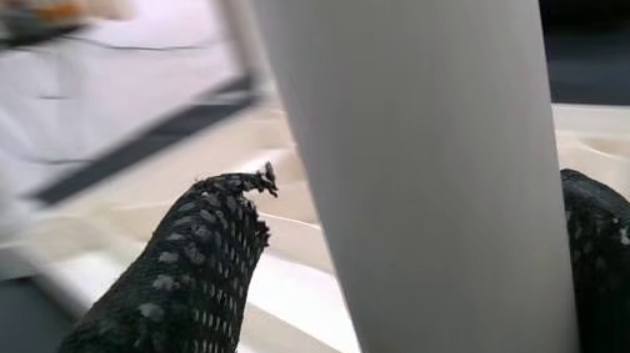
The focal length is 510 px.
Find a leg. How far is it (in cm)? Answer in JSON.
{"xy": [411, 109], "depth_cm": 5.7}
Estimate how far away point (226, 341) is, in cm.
7.4
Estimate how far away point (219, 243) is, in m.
0.08
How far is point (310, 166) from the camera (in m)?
0.07
